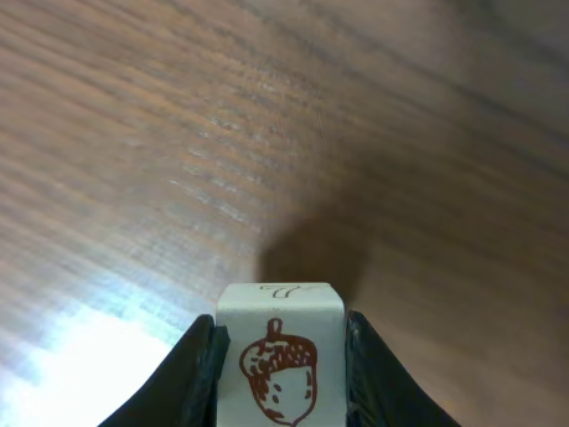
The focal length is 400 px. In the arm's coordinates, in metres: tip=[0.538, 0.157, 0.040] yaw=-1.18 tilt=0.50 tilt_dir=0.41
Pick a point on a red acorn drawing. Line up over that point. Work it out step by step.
Red acorn drawing: pixel (279, 359)
Going straight down, the gripper lands at: (272, 349)
Offset right in the picture ≈ 0.002 m
Offset up in the picture ≈ -0.001 m
Picture right, in the arm's axes = (cos(yaw), sin(yaw)) = (cos(-1.18), sin(-1.18)) = (0.381, -0.925)
Picture up, in the arm's axes = (-sin(yaw), cos(yaw)) = (0.925, 0.381)
Move = offset right × picture right + offset up × picture up = 0.002 × (0.381, -0.925) + (-0.001) × (0.925, 0.381) = (0.000, -0.002) m
New position = tip + move = (0.538, 0.157) + (0.000, -0.002) = (0.538, 0.155) m
Distance to move = √(0.000² + (-0.002)²) = 0.002 m
Already lined up (within 0.02 m)? 0.002 < 0.02, so yes
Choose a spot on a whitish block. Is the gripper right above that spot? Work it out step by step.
Whitish block: pixel (282, 389)
Going straight down, the gripper lands at: (272, 349)
Offset right in the picture ≈ 0.002 m
Offset up in the picture ≈ -0.007 m
Picture right, in the arm's axes = (cos(yaw), sin(yaw)) = (cos(-1.18), sin(-1.18)) = (0.381, -0.925)
Picture up, in the arm's axes = (-sin(yaw), cos(yaw)) = (0.925, 0.381)
Move = offset right × picture right + offset up × picture up = 0.002 × (0.381, -0.925) + (-0.007) × (0.925, 0.381) = (-0.006, -0.005) m
New position = tip + move = (0.538, 0.157) + (-0.006, -0.005) = (0.532, 0.152) m
Distance to move = √((-0.006)² + (-0.005)²) = 0.008 m
Lined up (within 0.02 m)? 0.008 < 0.02, so yes
